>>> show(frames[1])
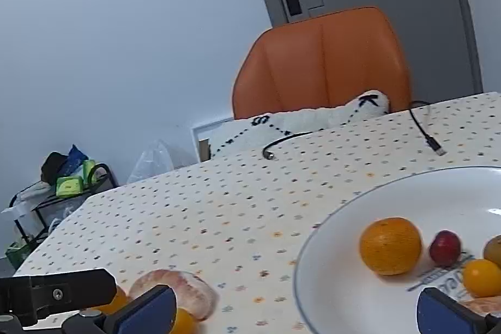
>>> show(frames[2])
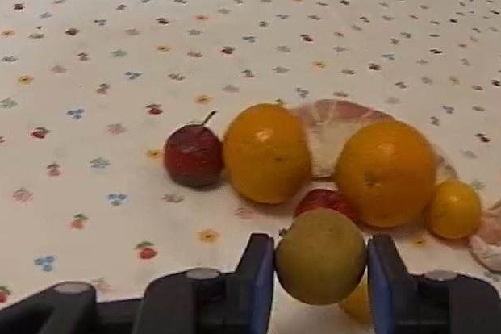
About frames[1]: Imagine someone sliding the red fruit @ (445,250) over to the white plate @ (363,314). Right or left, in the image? left
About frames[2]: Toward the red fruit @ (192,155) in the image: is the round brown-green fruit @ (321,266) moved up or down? up
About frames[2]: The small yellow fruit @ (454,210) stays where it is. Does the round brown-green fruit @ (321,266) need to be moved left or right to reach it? right
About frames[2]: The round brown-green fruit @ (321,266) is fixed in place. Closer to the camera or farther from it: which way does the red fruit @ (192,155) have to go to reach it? closer
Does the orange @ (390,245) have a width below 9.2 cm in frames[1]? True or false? true
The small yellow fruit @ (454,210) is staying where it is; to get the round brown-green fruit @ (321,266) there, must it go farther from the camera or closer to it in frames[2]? farther
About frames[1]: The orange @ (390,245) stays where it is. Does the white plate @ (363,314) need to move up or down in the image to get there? up
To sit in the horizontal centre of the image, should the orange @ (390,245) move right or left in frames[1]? left
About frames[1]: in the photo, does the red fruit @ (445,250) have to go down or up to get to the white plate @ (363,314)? down
